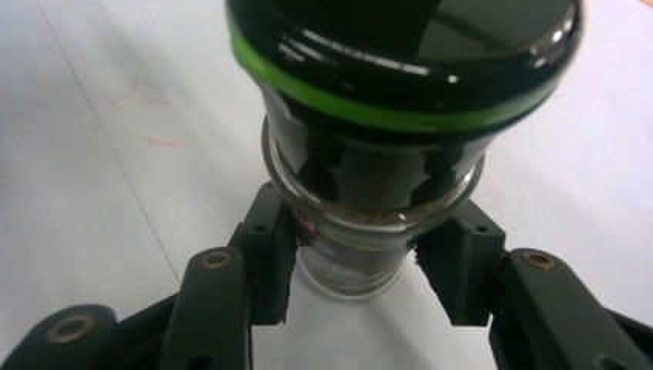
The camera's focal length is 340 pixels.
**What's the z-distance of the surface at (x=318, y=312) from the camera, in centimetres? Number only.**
12.0

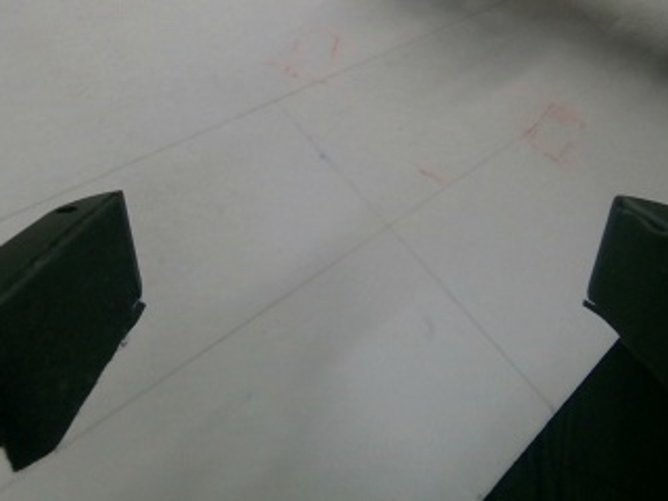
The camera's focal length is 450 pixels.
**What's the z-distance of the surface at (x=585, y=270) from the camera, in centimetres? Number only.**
22.6

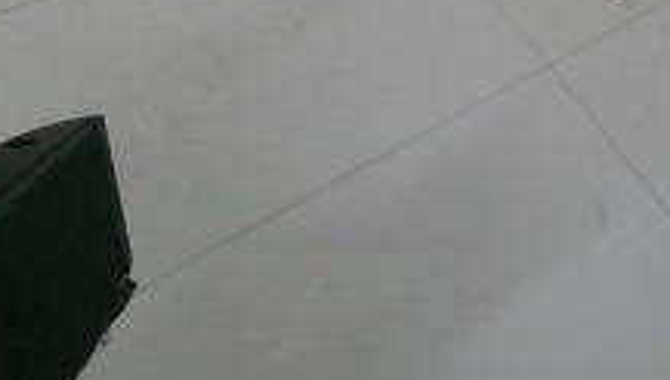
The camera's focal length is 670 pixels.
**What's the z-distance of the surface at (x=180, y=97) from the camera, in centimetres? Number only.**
19.1

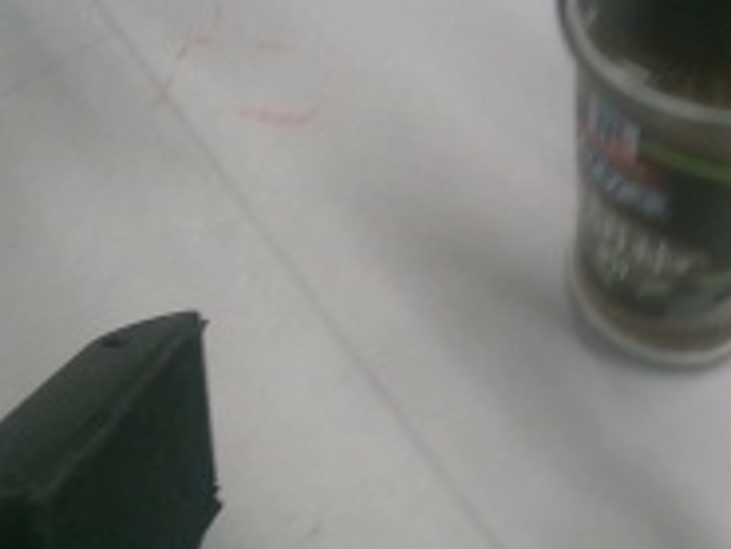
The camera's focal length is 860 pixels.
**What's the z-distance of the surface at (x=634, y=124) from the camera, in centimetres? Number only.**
10.8

